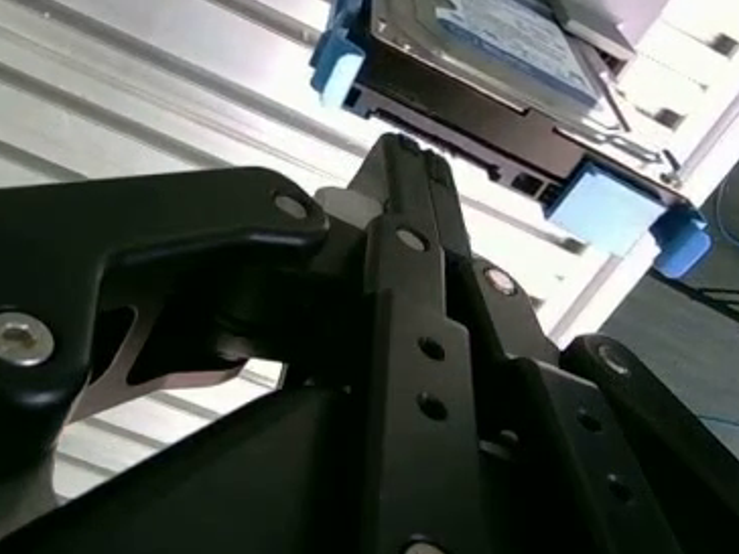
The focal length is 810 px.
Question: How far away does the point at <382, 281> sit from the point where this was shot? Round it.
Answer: It's 0.11 meters away.

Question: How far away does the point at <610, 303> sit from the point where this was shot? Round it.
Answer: It's 0.44 meters away.

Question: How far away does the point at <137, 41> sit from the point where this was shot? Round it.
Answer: It's 0.36 meters away.

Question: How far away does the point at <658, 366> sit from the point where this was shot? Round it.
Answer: It's 1.54 meters away.

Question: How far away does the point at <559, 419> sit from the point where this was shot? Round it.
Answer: It's 0.09 meters away.

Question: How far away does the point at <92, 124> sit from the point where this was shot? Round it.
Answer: It's 0.38 meters away.

